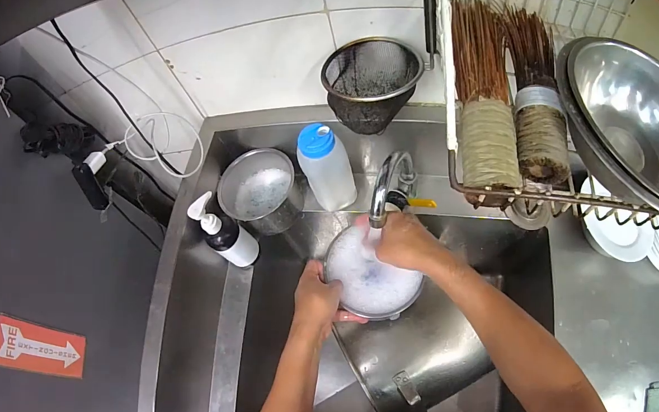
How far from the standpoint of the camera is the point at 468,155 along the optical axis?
0.859ft

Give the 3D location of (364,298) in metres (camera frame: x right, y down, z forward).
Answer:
(0.052, 0.136, 0.494)

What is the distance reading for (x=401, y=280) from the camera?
501 millimetres

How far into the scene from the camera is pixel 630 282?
0.50 metres

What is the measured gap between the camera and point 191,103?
2.085ft

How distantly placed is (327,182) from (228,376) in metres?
0.42

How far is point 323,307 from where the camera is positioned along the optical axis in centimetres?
43.5

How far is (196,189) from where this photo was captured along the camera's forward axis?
0.61 m

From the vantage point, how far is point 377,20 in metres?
0.44

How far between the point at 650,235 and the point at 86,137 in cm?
117.2

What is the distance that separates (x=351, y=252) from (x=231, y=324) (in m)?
0.30

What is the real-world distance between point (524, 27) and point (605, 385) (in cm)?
64.5

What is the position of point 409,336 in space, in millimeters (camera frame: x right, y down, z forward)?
(153, 249, 615)

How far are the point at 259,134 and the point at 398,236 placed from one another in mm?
437

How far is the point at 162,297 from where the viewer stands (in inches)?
20.06

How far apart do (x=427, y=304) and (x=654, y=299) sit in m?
0.53

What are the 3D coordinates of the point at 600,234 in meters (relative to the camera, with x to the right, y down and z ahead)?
(0.501, 0.029, 0.496)

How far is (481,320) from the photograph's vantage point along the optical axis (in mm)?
348
